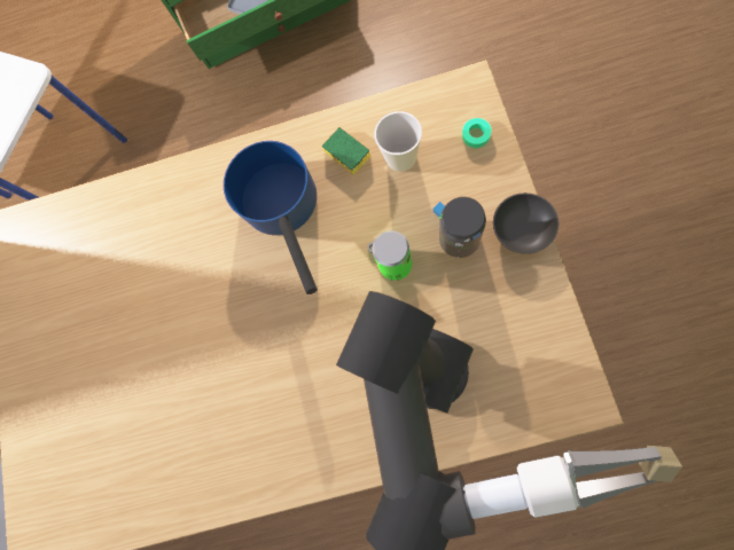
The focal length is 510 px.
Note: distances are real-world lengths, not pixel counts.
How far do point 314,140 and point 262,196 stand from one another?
0.168 m

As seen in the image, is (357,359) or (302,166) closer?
(357,359)

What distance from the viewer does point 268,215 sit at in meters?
1.066

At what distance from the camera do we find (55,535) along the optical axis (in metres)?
0.974

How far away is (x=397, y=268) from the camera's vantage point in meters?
0.911

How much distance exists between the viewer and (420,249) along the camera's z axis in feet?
3.320

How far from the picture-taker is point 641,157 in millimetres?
1804

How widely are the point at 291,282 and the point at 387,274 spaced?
204 millimetres

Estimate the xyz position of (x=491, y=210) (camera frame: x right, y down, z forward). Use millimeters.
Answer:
(249, -129, 1011)

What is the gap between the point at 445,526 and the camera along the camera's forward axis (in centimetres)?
64.4

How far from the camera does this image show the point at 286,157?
1.060 meters

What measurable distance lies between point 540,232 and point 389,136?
35.6 centimetres

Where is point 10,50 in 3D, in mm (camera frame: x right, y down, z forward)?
(-1608, -1012, 2285)

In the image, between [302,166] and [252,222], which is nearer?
[252,222]

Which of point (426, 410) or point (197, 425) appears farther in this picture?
point (197, 425)

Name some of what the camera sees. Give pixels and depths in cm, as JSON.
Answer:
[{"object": "sponge", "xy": [346, 150], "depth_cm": 105.0}, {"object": "bowl", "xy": [525, 222], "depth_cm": 99.3}, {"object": "jar", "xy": [461, 226], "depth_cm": 87.5}]

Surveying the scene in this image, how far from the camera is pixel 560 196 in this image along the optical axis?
1.809 metres

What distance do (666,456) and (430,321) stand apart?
33.1 cm
